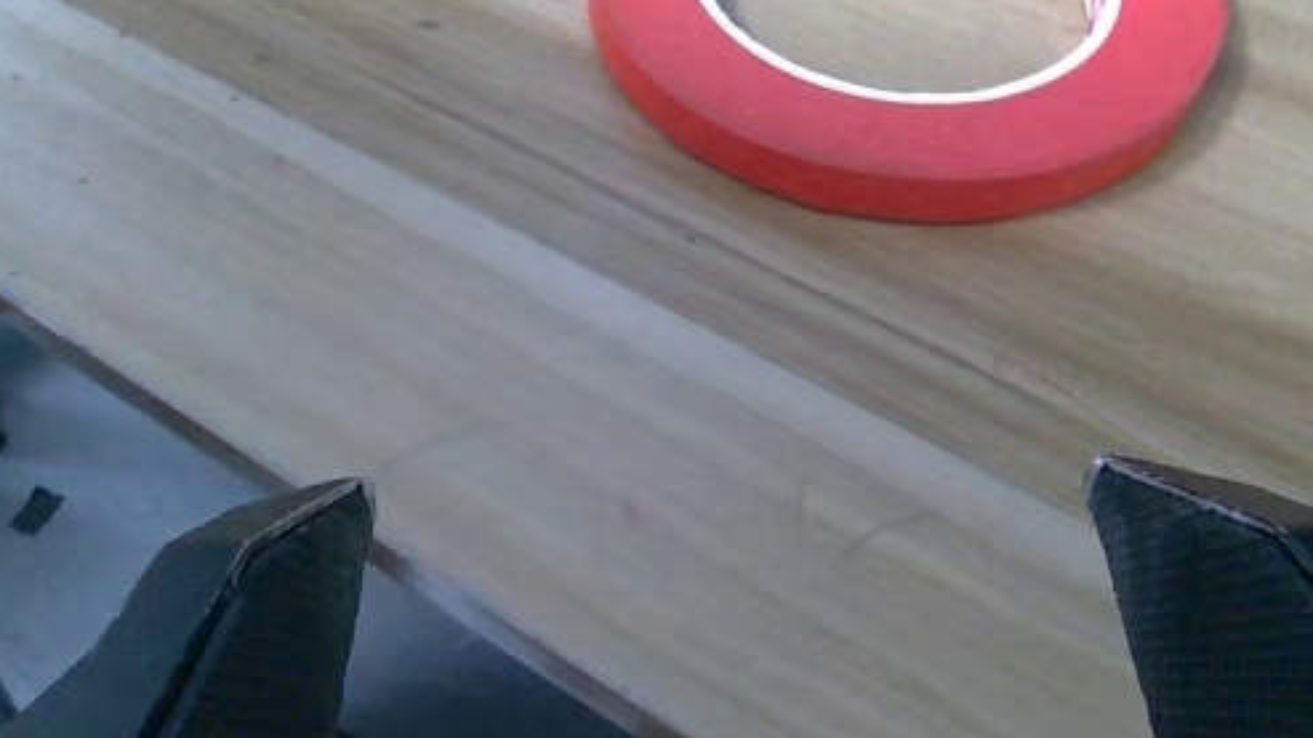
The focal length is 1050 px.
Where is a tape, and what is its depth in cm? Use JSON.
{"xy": [1034, 142], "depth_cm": 17.2}
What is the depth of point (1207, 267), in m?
0.169
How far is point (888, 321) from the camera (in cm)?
16.4
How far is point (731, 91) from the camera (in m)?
0.177
